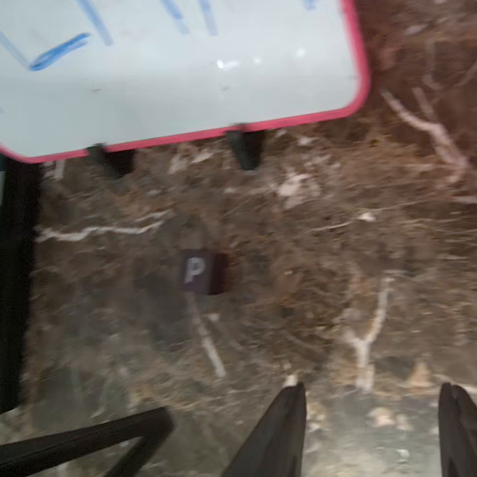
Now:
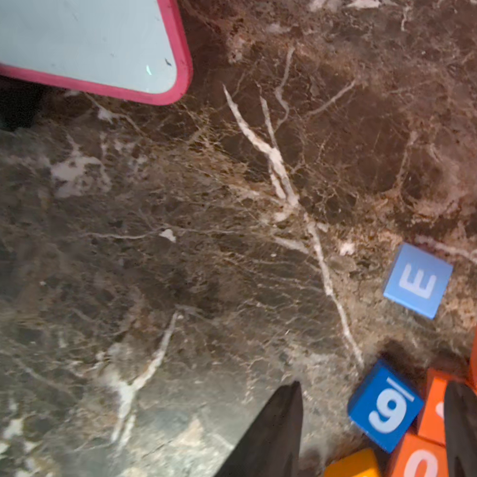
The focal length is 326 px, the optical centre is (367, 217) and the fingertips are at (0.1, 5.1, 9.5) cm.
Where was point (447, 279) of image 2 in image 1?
out of view
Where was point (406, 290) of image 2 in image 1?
out of view
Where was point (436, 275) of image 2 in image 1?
out of view
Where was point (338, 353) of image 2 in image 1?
out of view
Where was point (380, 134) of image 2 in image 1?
out of view
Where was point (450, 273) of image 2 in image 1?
out of view
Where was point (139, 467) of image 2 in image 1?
[384, 407]
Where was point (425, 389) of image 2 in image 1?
out of view
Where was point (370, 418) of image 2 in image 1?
out of view
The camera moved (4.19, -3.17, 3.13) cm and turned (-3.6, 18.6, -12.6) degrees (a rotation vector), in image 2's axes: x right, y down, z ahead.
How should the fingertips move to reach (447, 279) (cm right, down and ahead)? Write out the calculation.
In image 1: out of view, so can't triangulate
Estimated depth ≈ 17.7 cm
Right of the camera ≈ 4.3 cm
Down from the camera ≈ 3.1 cm
Offset = (right, down, depth) - fingertips = (4.3, 3.1, 17.7) - (0.1, 5.1, 9.5) = (4.2, -2.0, 8.2) cm
Between the fingers? no
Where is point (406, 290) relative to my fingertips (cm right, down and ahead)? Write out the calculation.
In image 1: out of view, so can't triangulate
Estimated depth ≈ 17.5 cm
Right of the camera ≈ 2.1 cm
Down from the camera ≈ 3.7 cm
Offset = (right, down, depth) - fingertips = (2.1, 3.7, 17.5) - (0.1, 5.1, 9.5) = (2.0, -1.4, 8.0) cm
Between the fingers? no
